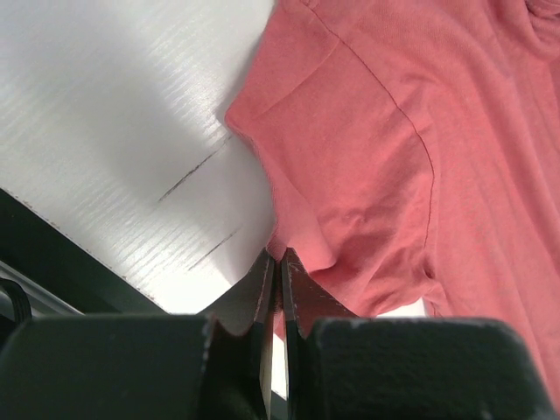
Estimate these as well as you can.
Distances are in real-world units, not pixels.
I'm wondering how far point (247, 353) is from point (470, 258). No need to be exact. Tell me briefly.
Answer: Around 25 centimetres.
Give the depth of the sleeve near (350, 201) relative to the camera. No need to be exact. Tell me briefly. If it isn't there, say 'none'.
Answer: Roughly 21 centimetres.
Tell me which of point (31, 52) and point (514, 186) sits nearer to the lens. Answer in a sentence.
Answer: That would be point (31, 52).
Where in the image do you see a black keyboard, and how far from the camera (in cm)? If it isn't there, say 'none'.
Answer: none
